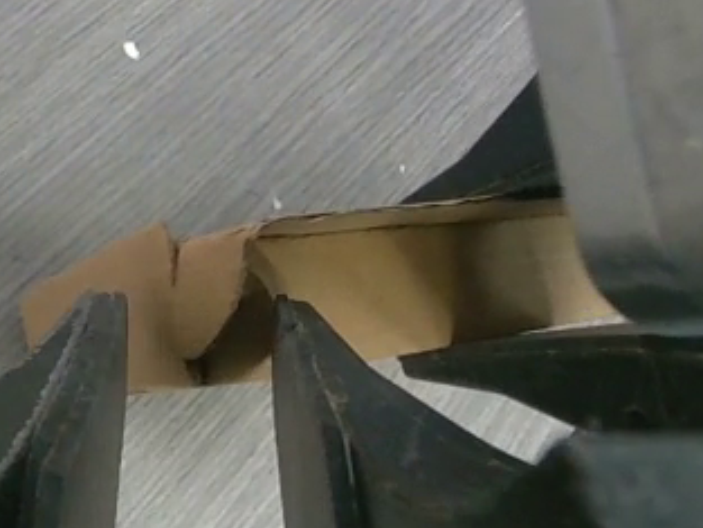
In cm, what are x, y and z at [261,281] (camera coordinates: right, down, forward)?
(-1.5, 0.3, 14.7)

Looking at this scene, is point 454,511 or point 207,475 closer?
point 454,511

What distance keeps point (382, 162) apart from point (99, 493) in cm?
19.7

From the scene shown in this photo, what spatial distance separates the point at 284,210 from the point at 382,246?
9.8 centimetres

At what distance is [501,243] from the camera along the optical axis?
7.47 inches

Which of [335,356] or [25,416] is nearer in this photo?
[25,416]

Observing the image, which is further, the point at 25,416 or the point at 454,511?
the point at 25,416

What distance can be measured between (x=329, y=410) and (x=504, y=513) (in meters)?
0.053

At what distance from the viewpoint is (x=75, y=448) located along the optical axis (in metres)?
0.084

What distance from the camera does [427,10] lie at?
308 millimetres

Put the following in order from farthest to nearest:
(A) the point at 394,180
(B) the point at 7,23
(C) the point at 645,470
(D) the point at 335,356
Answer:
(A) the point at 394,180 > (B) the point at 7,23 > (D) the point at 335,356 > (C) the point at 645,470

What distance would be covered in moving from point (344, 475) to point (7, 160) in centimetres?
17.3

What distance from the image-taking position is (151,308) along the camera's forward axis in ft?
0.510

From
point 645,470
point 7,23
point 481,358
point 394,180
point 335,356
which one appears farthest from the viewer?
point 394,180

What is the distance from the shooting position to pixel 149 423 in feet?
0.761

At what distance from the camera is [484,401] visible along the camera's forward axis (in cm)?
29.5

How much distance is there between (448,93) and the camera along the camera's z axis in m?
0.308

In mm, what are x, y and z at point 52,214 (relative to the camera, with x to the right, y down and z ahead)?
(-79, -13, 225)

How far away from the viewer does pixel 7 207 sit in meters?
0.218

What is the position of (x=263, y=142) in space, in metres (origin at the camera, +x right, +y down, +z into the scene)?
(-0.027, -0.037, 0.264)

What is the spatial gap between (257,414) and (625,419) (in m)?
0.127

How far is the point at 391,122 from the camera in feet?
0.959
